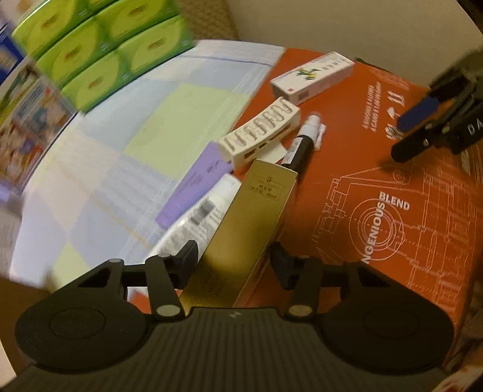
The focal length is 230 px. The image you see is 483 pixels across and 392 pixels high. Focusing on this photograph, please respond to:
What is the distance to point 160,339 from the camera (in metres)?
0.047

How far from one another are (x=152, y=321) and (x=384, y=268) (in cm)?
19.3

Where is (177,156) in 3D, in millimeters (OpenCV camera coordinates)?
(-69, -43, 261)

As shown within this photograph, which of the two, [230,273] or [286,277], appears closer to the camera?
[286,277]

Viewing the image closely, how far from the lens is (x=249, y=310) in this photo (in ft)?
0.200

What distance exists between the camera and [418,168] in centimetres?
19.1

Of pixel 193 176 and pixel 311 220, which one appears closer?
pixel 311 220

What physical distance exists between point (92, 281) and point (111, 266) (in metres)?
0.012

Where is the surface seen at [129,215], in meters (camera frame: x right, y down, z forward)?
(-0.122, 0.027, 0.239)

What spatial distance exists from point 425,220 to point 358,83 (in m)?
0.206

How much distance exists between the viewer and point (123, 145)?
292 mm

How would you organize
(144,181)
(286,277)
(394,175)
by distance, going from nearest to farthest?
(286,277) < (394,175) < (144,181)

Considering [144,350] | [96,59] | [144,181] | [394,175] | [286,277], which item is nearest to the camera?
[144,350]

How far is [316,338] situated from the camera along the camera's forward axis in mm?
48

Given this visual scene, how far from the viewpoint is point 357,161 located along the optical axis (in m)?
0.212

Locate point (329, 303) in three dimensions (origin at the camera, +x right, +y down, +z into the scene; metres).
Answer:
(0.078, 0.092, 0.158)

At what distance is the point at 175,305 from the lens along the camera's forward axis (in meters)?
0.063

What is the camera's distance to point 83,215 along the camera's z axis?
9.99 inches

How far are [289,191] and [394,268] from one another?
0.133m

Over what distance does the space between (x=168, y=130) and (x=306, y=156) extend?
181mm

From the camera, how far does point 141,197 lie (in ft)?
0.808

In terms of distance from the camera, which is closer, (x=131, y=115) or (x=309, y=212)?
(x=309, y=212)

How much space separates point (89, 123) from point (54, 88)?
12.0cm
